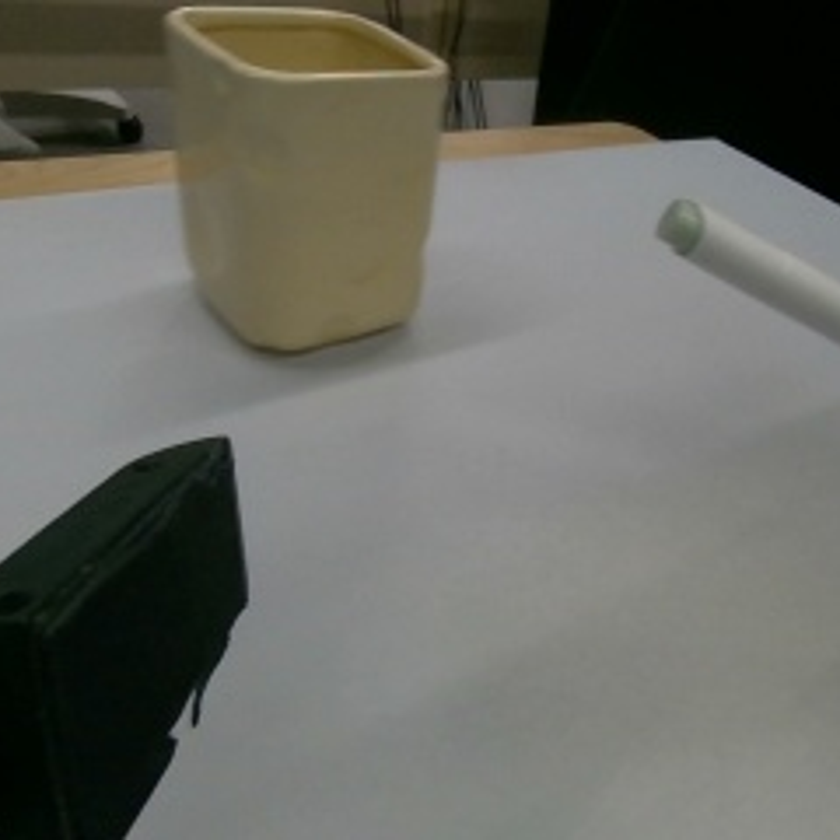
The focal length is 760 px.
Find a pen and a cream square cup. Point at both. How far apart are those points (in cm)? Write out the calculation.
Pen: at (813, 299), depth ≈ 18.0 cm
Cream square cup: at (302, 166), depth ≈ 25.0 cm
Difference across the image ≈ 15.0 cm
Depth difference = 25.0 − 18.0 = 7.0 cm
Straight-line distance = √(difference across the image² + depth difference²) = √(15.0² + 7.0²) = 16.6 cm
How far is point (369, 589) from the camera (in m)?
0.225
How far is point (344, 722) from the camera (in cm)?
19.2
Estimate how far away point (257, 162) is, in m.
0.247
